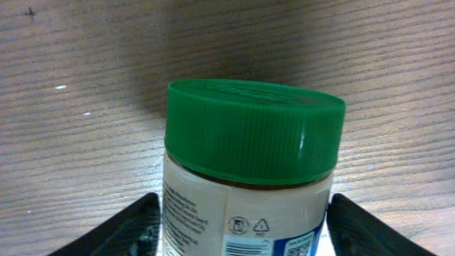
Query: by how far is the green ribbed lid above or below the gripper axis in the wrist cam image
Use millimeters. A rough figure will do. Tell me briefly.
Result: That's 40 millimeters up, gripper frame.
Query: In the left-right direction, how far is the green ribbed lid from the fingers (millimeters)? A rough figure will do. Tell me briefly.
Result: 4 millimeters right, approximately.
